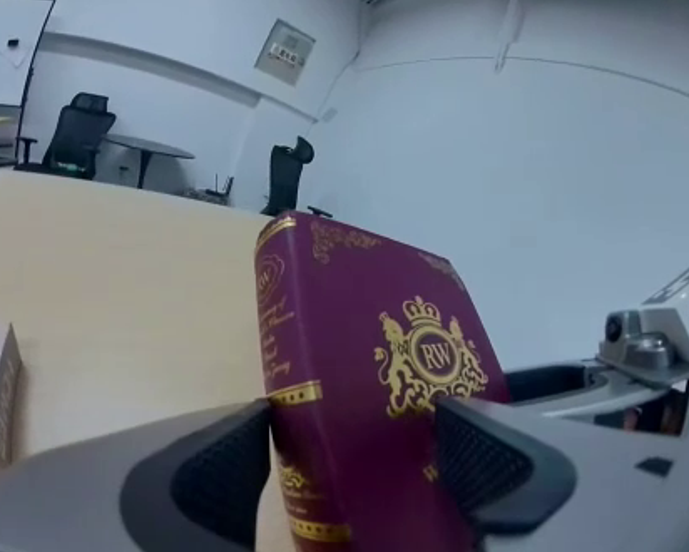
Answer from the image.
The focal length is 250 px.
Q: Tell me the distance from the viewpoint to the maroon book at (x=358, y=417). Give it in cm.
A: 10 centimeters.
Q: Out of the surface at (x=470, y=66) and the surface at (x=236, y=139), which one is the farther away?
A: The surface at (x=236, y=139).
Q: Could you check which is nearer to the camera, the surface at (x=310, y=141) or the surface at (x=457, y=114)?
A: The surface at (x=457, y=114).
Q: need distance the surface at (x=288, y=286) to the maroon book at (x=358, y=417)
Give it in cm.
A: 6 centimeters.
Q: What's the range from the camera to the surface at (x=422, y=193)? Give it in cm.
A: 155 centimeters.
